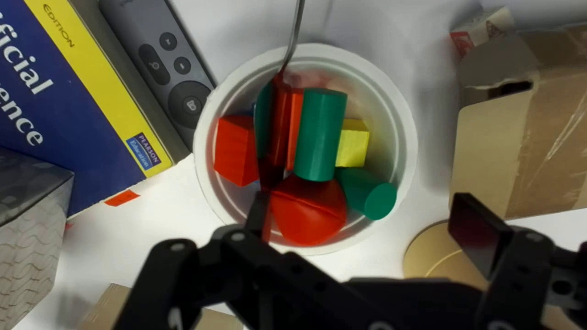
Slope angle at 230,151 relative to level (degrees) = 38
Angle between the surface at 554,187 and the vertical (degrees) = 77
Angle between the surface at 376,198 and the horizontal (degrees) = 21
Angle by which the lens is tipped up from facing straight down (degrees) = 20
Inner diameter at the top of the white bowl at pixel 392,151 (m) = 0.141
